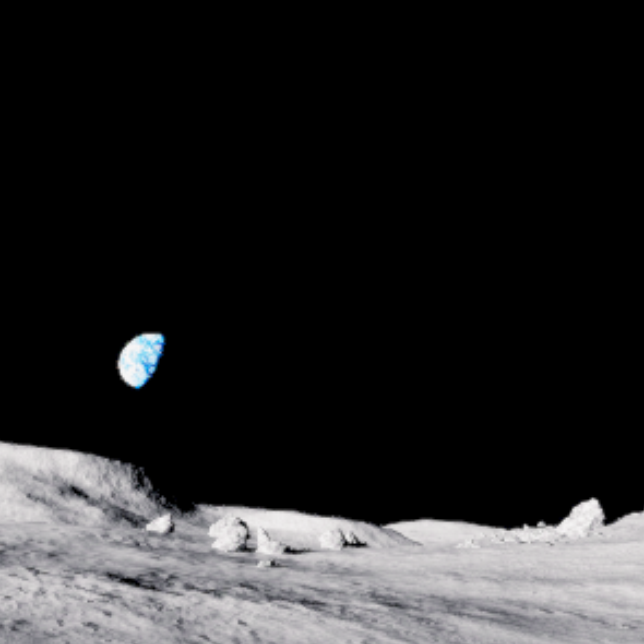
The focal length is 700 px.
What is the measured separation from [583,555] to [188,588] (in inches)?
1245

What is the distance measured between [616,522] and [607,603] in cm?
3161

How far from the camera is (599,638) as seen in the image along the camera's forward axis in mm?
20186

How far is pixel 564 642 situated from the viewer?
19.1 metres

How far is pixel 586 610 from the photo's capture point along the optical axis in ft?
90.5

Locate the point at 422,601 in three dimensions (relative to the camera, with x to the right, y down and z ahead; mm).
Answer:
(4074, 11622, 27626)

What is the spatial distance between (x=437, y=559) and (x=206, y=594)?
103 feet

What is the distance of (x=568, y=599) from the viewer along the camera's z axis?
1233 inches

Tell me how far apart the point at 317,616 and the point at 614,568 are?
27.8m

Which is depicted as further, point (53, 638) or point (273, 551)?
point (273, 551)

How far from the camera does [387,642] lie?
16.9 metres

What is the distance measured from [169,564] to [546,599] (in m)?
20.3

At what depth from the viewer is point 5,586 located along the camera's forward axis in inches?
817

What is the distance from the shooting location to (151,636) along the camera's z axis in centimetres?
1499

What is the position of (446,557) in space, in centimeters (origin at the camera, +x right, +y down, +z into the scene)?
(938, 1831, 5164)

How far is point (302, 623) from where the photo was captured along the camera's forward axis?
1886cm

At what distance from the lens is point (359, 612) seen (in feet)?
72.9

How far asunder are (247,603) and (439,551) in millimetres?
38087

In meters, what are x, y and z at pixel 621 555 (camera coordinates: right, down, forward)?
(19.54, 15.70, 44.89)
